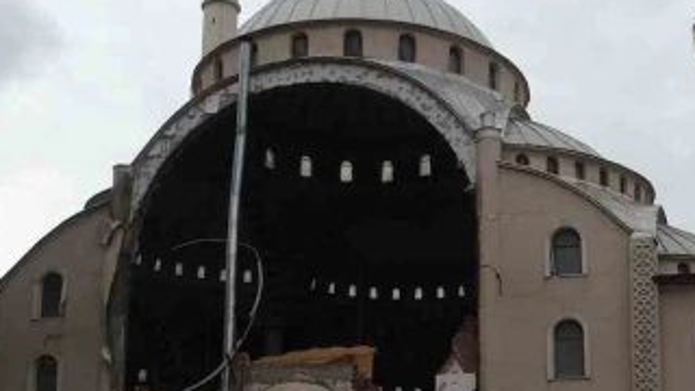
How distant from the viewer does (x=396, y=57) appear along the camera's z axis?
3339 cm

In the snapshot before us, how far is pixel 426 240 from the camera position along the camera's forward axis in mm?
34575

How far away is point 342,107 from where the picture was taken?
30557 millimetres

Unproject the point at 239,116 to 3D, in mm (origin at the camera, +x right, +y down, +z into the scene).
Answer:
(-2232, -1659, 27258)

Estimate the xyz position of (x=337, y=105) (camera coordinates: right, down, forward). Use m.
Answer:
(-0.21, -2.13, 30.46)

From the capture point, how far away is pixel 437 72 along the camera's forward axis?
32.9 metres

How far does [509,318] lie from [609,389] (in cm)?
239

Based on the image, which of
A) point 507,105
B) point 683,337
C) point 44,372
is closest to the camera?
point 683,337

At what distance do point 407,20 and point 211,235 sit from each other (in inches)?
314

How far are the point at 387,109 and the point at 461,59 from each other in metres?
4.28

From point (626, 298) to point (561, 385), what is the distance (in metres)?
2.06

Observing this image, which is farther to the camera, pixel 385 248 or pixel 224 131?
pixel 385 248

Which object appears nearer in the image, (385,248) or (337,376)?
(337,376)

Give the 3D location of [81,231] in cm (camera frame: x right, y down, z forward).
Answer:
(-578, 80, 2858)

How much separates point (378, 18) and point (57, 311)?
452 inches

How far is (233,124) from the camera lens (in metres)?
28.9

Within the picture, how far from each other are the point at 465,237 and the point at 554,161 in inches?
128

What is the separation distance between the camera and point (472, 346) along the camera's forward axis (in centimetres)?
2484

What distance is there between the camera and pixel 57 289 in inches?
1122

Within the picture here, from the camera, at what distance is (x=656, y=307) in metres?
23.3

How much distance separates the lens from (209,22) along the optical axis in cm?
4680

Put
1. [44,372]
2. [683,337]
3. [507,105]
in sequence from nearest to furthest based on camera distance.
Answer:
[683,337], [44,372], [507,105]
